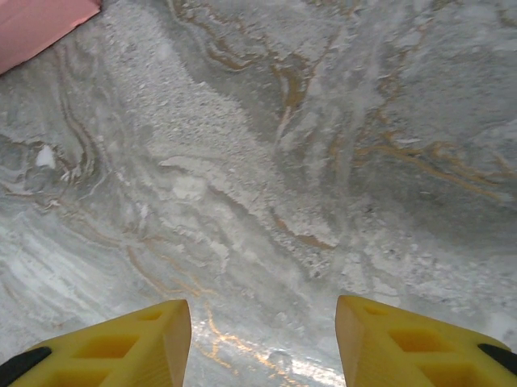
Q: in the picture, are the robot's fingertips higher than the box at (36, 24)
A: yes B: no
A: B
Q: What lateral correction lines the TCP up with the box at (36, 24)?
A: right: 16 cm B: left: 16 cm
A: B
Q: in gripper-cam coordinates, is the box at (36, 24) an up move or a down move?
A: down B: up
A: B
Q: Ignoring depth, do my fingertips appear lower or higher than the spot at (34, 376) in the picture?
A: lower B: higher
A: B
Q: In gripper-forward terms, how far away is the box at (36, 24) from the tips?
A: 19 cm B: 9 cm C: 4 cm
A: A
